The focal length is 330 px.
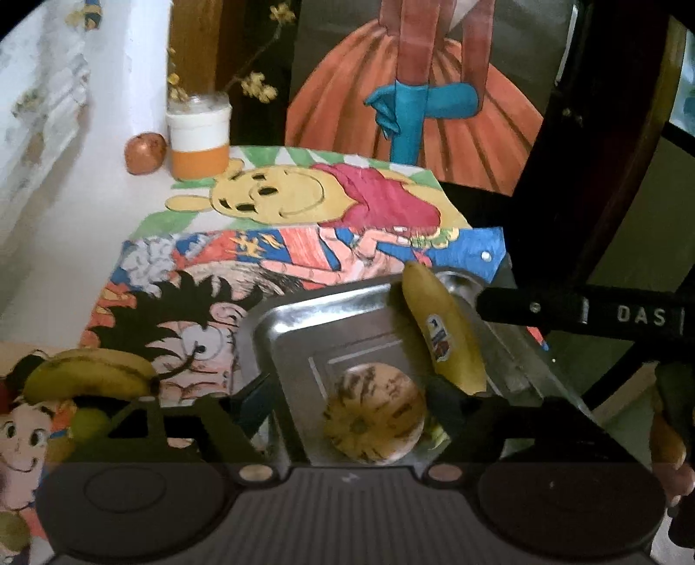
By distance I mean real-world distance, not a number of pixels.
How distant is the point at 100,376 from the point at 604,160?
3.045 feet

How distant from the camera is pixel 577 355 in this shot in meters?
0.679

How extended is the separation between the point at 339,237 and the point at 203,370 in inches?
6.32

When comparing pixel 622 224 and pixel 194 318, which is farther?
pixel 622 224

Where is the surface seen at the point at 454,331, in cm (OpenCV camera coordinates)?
(6.5, 1.9, 19.3)

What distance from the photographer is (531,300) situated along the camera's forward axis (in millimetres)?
127

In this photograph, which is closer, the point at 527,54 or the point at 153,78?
the point at 153,78

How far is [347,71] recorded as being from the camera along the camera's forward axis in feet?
1.775

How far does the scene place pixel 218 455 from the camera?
0.065 m

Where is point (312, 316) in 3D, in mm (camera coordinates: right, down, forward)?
(-27, 11, 226)

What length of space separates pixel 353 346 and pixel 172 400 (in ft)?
0.406

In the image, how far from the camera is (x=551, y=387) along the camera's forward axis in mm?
197

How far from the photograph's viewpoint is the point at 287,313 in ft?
0.717

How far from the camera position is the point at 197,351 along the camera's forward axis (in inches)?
7.66

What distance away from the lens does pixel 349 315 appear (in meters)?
0.237

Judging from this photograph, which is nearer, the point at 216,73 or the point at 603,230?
the point at 216,73

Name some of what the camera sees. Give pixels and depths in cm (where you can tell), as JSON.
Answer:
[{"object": "brown-red fruit", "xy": [146, 153], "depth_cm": 34.5}, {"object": "round striped yellow fruit", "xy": [376, 413]}, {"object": "steel tray", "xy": [278, 322], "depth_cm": 21.5}, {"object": "yellow banana", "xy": [443, 330], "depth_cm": 19.7}, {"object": "green fruit", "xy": [89, 424], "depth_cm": 12.1}]

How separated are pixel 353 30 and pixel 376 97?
0.530 feet
